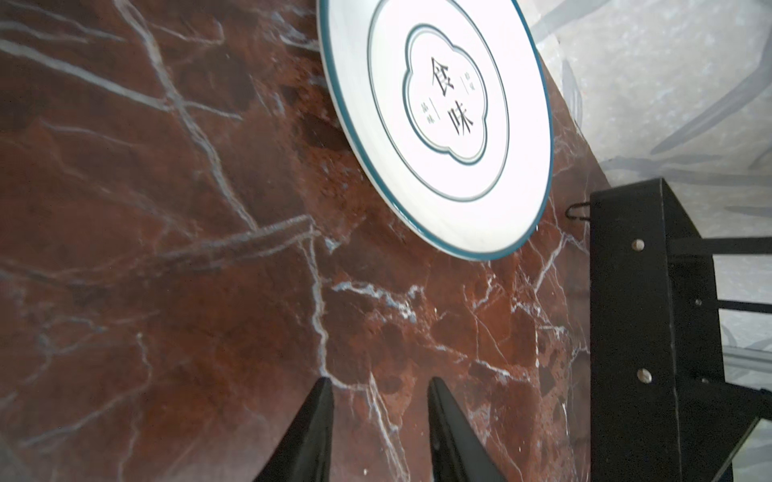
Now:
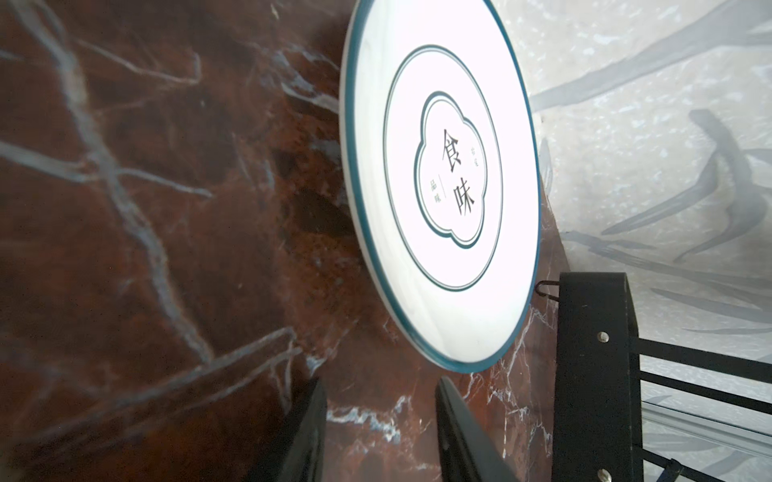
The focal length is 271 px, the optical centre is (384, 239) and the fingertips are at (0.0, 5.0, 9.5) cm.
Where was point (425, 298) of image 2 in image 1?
[428, 204]
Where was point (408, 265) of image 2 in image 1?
[406, 176]
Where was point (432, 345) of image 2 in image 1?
[437, 236]
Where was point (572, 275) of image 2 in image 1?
[604, 192]
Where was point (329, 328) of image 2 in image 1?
[341, 220]
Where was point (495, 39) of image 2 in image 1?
out of view
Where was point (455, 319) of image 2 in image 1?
[462, 222]
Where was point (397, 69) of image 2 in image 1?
[375, 7]
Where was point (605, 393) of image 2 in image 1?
[641, 299]
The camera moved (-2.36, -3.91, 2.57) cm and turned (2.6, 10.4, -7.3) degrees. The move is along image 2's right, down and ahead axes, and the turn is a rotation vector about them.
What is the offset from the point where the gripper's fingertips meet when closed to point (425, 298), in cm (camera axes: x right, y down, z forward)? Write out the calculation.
Same point in image 1: (428, 204)
Lens distortion: small, but non-square pixels can throw off triangulation
Depth by eye ~ 13.5 cm
Right of the camera ~ 2.0 cm
Down from the camera ~ 2.7 cm
Offset = (right, down, depth) - fingertips = (2.0, 2.7, 13.5) - (0.0, 5.0, 9.5) = (2.0, -2.3, 4.0) cm
Between the fingers? no
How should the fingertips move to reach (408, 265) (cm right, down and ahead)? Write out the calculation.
Same point in image 1: (406, 176)
Lens distortion: small
Without the rotation = (406, 176) rotated by (-2.6, -10.4, 7.3) degrees = (364, 189)
Disparity in y = 189 - 265 = -76 px
Pixels from centre = 189 - 239 = -50 px
Depth = (focal length * move down - pixels from centre * move ahead) / disparity = (271 * (-3.91) - (-50) * 2.57) / (-76) = (-1059.61 - (-128.5)) / (-76) = -931.11 / (-76) = 12.3 cm
Right of the camera = (x - centre x) * depth / focal length = (408 - 384) * 12.3 / 271 = 1.1 cm
Down from the camera = (y - centre y) * depth / focal length = (265 - 239) * 12.3 / 271 = 1.2 cm
Offset = (right, down, depth) - fingertips = (1.1, 1.2, 12.3) - (0.0, 5.0, 9.5) = (1.1, -3.8, 2.8) cm
Between the fingers? no
